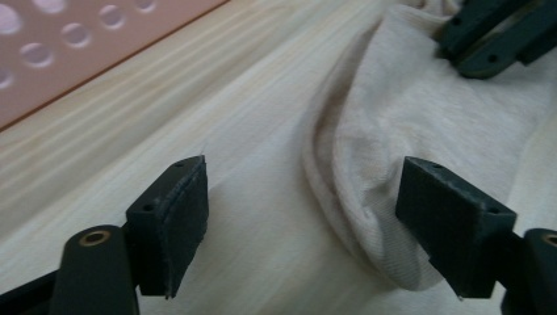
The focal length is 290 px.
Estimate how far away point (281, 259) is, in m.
0.10
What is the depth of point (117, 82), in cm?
12.7
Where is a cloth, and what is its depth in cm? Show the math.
Location: (400, 108)
Endpoints: (323, 87), (511, 187)
Apparent span = sqrt((511 - 323)**2 + (187 - 87)**2) = 213 px
True span ~ 8.7 cm
Depth = focal length * true span / apparent span = 290 * 8.7 / 213 = 11.8 cm
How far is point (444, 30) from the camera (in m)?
0.13
